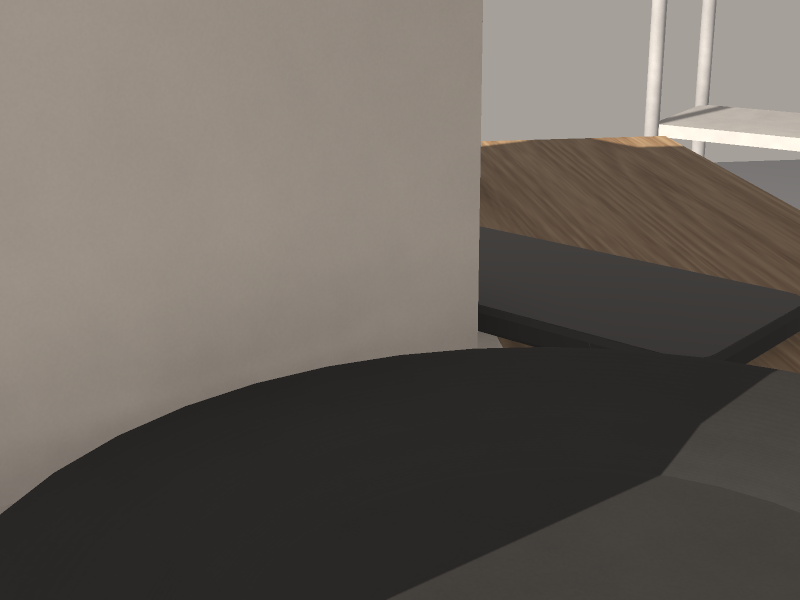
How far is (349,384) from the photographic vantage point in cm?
27.9

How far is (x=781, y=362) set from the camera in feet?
1.078

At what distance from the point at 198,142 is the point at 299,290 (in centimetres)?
4.7

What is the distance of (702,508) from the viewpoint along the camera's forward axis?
239 mm

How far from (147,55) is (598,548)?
0.135 meters

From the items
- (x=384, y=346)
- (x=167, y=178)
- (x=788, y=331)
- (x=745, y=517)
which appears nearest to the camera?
(x=745, y=517)

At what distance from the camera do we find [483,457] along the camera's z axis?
25.8cm

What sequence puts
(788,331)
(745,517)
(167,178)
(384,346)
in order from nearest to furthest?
(745,517) < (167,178) < (384,346) < (788,331)

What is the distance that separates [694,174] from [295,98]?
329 mm

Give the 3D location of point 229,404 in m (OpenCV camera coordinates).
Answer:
(-0.039, 0.024, 0.266)

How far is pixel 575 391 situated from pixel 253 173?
9.1 cm

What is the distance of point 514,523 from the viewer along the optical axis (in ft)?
0.766

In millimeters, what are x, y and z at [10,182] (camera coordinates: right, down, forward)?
(-77, -23, 234)

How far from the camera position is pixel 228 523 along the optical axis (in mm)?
226

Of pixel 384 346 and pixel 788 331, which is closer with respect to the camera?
pixel 384 346

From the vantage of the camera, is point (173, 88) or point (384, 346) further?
point (384, 346)

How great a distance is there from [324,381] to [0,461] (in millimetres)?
75

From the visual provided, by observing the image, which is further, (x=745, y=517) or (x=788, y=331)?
(x=788, y=331)

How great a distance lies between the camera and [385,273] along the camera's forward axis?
30.2 cm

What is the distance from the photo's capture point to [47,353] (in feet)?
0.812

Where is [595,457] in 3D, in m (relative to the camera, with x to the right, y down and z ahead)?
(0.043, 0.035, 0.259)

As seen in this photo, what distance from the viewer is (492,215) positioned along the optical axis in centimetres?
48.6

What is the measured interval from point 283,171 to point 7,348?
0.074 m
